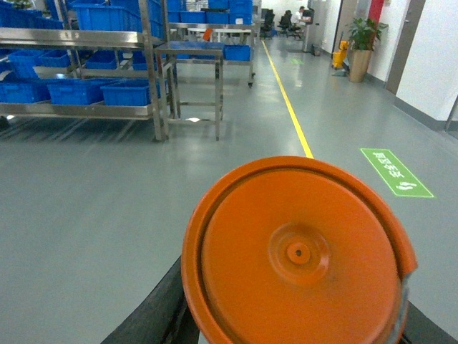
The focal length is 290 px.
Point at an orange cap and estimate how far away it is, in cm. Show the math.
Pixel: (298, 257)
Endpoints: (182, 250), (412, 250)
Size in the image = 412 - 182 = 230 px
True size: about 5.4 cm
Distance = focal length * true size / size in the image = 290 * 5.4 / 230 = 6.8 cm
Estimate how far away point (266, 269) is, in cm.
6.7
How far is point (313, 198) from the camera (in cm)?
6.7
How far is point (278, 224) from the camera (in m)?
0.07
